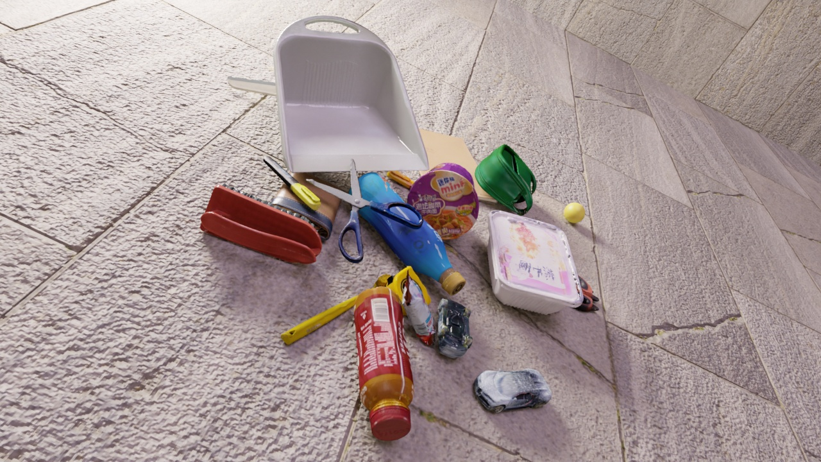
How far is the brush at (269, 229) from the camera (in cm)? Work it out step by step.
Edge pixels: (206, 206), (320, 252)
Actual span across the line of sight ≈ 14.9 cm
Span in the image = √((320 - 206)² + (252 - 206)²) = 123 px
Focal length ≈ 590 px
Depth = focal length × actual span / span in the image = 590 × 14.9 / 123 = 71.5 cm
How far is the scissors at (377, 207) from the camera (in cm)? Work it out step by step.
Edge pixels: (314, 180), (353, 263)
Actual span across the line of sight ≈ 12.5 cm
Span in the image = √((353 - 314)² + (263 - 180)²) = 92 px
Depth = focal length × actual span / span in the image = 590 × 12.5 / 92 = 80.2 cm
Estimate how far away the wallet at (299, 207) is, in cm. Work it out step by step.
Edge pixels: (276, 192), (332, 232)
Actual span across the line of sight ≈ 9.5 cm
Span in the image = √((332 - 276)² + (232 - 192)²) = 69 px
Depth = focal length × actual span / span in the image = 590 × 9.5 / 69 = 81.2 cm
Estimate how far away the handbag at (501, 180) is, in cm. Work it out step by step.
Edge pixels: (482, 160), (530, 208)
Actual span across the line of sight ≈ 12.8 cm
Span in the image = √((530 - 482)² + (208 - 160)²) = 68 px
Depth = focal length × actual span / span in the image = 590 × 12.8 / 68 = 111.1 cm
